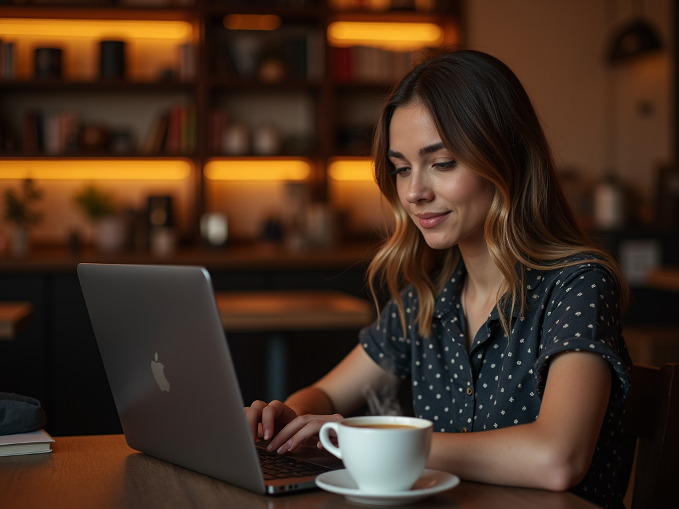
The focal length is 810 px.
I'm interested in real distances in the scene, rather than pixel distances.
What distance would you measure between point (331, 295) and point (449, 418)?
190 centimetres

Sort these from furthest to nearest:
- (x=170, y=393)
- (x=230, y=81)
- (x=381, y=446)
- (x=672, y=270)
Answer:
(x=230, y=81) → (x=672, y=270) → (x=170, y=393) → (x=381, y=446)

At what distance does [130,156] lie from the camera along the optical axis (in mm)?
4285

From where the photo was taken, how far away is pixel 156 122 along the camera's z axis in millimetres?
4477

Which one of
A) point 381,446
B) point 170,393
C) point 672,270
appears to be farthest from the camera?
point 672,270

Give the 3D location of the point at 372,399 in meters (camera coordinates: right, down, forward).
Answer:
(0.06, 0.28, 1.57)

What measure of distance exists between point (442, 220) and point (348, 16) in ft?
11.2

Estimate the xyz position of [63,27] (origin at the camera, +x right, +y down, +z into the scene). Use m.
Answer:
(-1.52, -1.25, 4.43)

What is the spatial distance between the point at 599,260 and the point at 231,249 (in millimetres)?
3399

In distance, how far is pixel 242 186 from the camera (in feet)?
15.3

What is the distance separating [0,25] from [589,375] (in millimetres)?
4237

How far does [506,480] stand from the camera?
96cm

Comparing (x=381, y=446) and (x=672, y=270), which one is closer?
(x=381, y=446)

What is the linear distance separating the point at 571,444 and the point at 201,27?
12.3 ft

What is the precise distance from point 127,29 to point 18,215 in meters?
1.22

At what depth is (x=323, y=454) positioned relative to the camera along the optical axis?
109cm

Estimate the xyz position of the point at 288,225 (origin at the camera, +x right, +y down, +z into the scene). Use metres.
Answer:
(-0.29, -0.16, 4.51)

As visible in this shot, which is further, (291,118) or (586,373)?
(291,118)

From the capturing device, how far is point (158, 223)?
4.36m

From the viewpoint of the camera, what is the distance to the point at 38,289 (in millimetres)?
3848

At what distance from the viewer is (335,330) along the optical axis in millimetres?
3898

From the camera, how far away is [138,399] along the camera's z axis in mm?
1084

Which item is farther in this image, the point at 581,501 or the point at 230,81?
the point at 230,81
